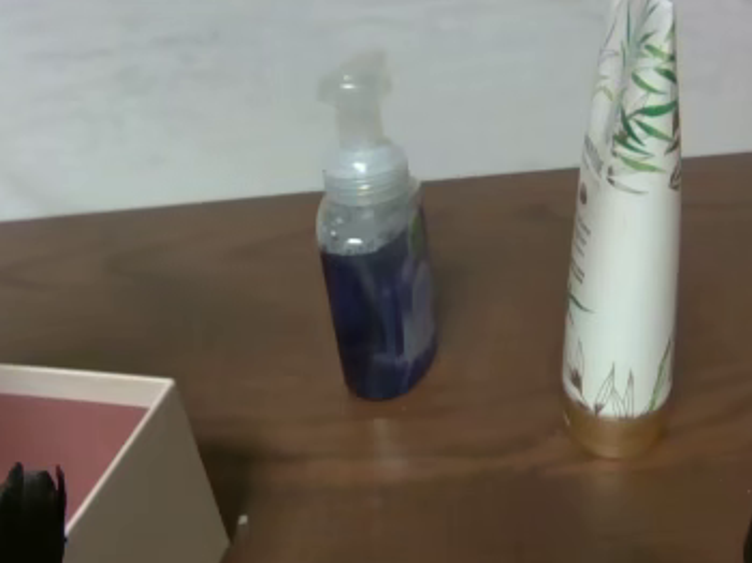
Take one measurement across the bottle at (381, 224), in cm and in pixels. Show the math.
True size ≈ 5.4 cm
Endpoints: (316, 234), (423, 219)
Size in the image = √((423 − 316)² + (234 − 219)²) = 108 px
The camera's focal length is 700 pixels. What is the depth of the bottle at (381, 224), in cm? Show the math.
Depth = focal length × true size ÷ size in the image = 700 × 5.4 ÷ 108 = 35.0 cm
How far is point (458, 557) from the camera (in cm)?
28.4
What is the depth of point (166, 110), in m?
0.564
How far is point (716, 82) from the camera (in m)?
0.557
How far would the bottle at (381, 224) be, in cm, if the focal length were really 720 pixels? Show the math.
Depth = focal length × true size ÷ size in the image = 720 × 5.4 ÷ 108 = 36.0 cm
